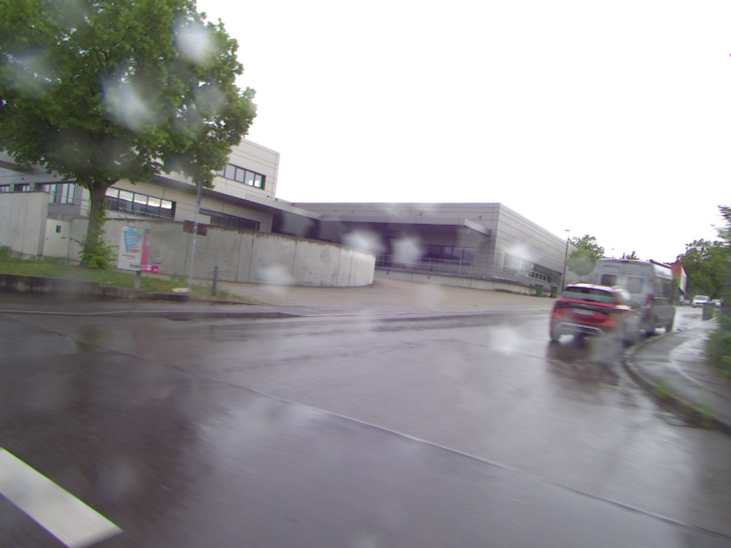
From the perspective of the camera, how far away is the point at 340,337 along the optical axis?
384 inches

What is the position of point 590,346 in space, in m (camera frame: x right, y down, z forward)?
(5.74, 1.79, 11.84)

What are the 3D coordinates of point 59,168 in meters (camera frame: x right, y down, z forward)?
(-8.64, -2.86, 14.06)

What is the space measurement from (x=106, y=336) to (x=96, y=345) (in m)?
0.76

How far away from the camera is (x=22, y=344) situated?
6853 mm

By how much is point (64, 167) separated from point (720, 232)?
53.4ft

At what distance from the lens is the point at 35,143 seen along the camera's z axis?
13492mm

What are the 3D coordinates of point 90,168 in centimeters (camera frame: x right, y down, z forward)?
(-771, -283, 1391)

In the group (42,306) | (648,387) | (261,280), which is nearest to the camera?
(648,387)

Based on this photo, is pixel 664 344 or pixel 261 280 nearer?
pixel 664 344

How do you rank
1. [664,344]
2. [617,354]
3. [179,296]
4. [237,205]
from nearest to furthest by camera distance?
[617,354] → [179,296] → [664,344] → [237,205]

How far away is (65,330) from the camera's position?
831cm

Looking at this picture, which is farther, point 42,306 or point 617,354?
point 617,354

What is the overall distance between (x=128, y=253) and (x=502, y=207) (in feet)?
110

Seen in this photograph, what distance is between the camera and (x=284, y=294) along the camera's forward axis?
720 inches

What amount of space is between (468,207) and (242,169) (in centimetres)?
1957

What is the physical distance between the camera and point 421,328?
12148 millimetres

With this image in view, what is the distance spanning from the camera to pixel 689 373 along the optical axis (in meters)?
8.63

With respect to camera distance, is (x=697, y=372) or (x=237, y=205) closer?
(x=697, y=372)

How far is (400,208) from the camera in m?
45.8

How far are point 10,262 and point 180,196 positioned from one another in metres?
23.6

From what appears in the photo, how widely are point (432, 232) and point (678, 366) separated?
34636 mm

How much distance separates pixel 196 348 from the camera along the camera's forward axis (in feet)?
24.7
